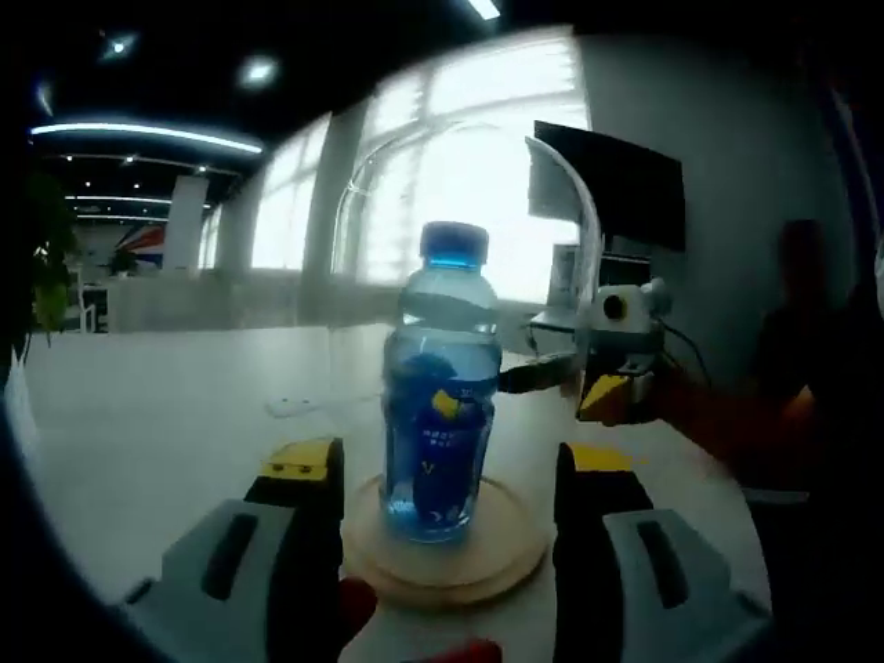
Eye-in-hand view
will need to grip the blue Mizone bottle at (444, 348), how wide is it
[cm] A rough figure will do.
6 centimetres
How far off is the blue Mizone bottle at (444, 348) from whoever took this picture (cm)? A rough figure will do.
14 centimetres
